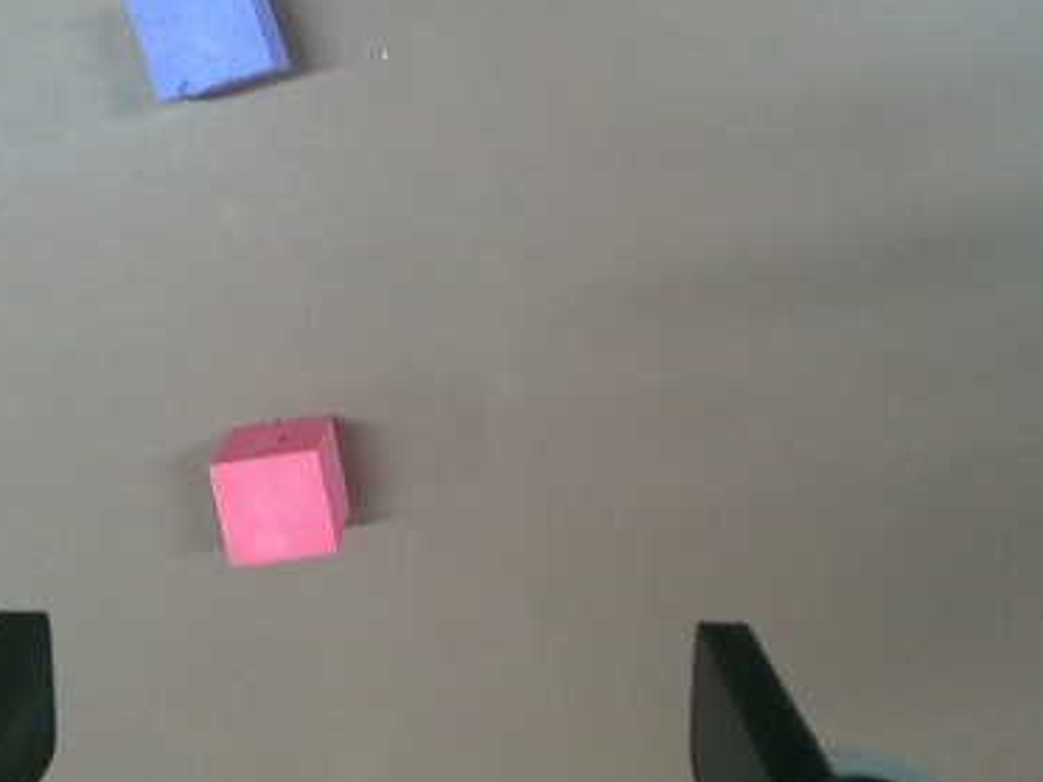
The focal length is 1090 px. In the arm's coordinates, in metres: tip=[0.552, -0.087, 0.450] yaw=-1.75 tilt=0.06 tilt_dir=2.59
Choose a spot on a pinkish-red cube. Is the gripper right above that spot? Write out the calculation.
Pinkish-red cube: pixel (276, 472)
Where the gripper would land: (443, 268)
Offset right in the image ≈ -0.090 m
Offset up in the image ≈ -0.101 m
Image right, in the arm's axes = (cos(yaw), sin(yaw)) = (cos(-1.75), sin(-1.75)) = (-0.178, -0.984)
Image up, in the arm's axes = (-sin(yaw), cos(yaw)) = (0.984, -0.178)
Move = offset right * image right + offset up * image up = -0.090 * (-0.178, -0.984) + (-0.101) * (0.984, -0.178) = (-0.083, 0.107) m
Goal = tip + move = (0.552, -0.087) + (-0.083, 0.107) = (0.469, 0.020) m
Distance to move = sqrt((-0.083)^2 + 0.107^2) = 0.135 m
Lined up (within 0.02 m)? 0.135 >= 0.02, so no
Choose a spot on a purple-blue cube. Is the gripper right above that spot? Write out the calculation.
Purple-blue cube: pixel (206, 29)
Where the gripper would land: (443, 268)
Offset right in the image ≈ -0.114 m
Offset up in the image ≈ 0.129 m
Image right, in the arm's axes = (cos(yaw), sin(yaw)) = (cos(-1.75), sin(-1.75)) = (-0.178, -0.984)
Image up, in the arm's axes = (-sin(yaw), cos(yaw)) = (0.984, -0.178)
Move = offset right * image right + offset up * image up = -0.114 * (-0.178, -0.984) + 0.129 * (0.984, -0.178) = (0.147, 0.089) m
Goal = tip + move = (0.552, -0.087) + (0.147, 0.089) = (0.699, 0.002) m
Distance to move = sqrt(0.147^2 + 0.089^2) = 0.172 m
Lined up (within 0.02 m)? 0.172 >= 0.02, so no
